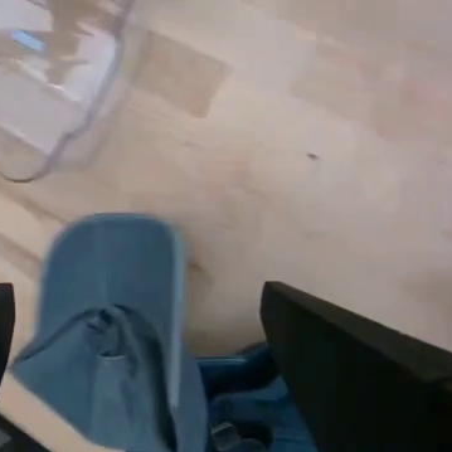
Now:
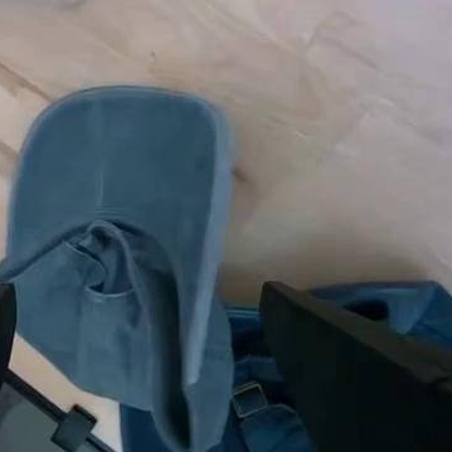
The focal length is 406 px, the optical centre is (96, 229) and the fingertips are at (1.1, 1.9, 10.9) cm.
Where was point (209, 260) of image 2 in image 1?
[177, 328]
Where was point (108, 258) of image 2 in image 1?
[112, 331]
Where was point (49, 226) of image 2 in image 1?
[68, 310]
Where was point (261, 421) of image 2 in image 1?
out of view
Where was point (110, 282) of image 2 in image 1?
[114, 348]
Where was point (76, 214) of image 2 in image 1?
[87, 301]
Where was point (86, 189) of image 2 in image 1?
[93, 283]
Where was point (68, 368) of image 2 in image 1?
[85, 425]
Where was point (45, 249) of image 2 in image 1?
[65, 327]
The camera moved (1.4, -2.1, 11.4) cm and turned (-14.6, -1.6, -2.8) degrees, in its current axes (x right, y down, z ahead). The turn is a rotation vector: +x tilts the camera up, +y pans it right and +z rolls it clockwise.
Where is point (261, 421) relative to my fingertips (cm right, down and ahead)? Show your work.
In image 1: out of view, so can't triangulate
Depth by eye ≈ 26.1 cm
Right of the camera ≈ 10.7 cm
Down from the camera ≈ 12.5 cm
Offset = (right, down, depth) - fingertips = (10.7, 12.5, 26.1) - (1.1, 1.9, 10.9) = (9.6, 10.6, 15.2) cm
If I closed now, would that point be between the fingertips? no
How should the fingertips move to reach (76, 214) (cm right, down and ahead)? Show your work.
In image 1: (87, 301)
Lens distortion: small
Without the rotation = (87, 301) rotated by (14.6, 1.6, 2.8) degrees = (97, 197)
Disparity in x = 97 - 76 = 21 px
Pixels from centre = 97 - 96 = 1 px
Depth = (focal length · move right - pixels from centre · move ahead) / disparity = (406 · 1.4 - 1 · 11.4) / 21 = (568.4 - 11.4) / 21 = 557 / 21 = 26.5 cm
Right of the camera = (x - centre x) · depth / focal length = (76 - 96) · 26.5 / 406 = -1.3 cm
Down from the camera = (y - centre y) · depth / focal length = (214 - 229) · 26.5 / 406 = -1.0 cm
Offset = (right, down, depth) - fingertips = (-1.3, -1.0, 26.5) - (1.1, 1.9, 10.9) = (-2.4, -2.9, 15.6) cm
If I closed now, would that point be between the fingertips? no
